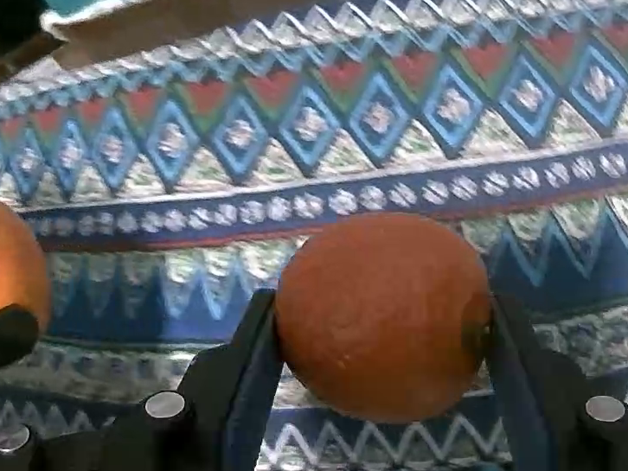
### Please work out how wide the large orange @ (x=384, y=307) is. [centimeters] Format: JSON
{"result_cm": 4.5}

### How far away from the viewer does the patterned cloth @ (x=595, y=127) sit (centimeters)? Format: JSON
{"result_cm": 24.0}

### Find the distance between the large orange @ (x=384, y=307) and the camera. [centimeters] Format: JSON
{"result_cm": 9.9}

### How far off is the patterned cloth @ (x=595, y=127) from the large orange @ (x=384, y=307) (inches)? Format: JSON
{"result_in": 7.0}

